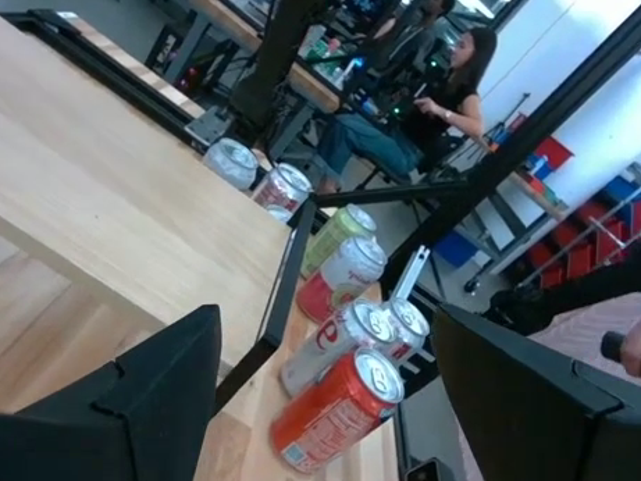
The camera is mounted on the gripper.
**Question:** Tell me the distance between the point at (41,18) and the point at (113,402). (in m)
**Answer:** 0.782m

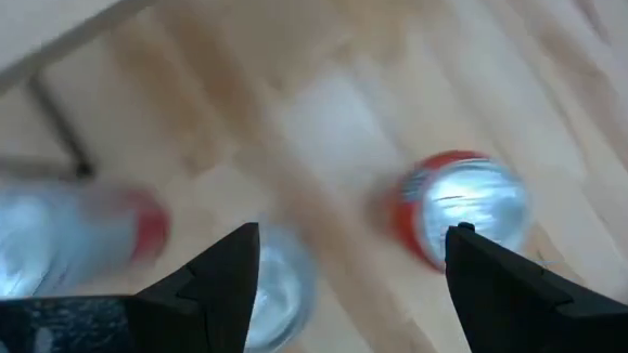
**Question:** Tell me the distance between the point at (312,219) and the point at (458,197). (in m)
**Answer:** 0.137m

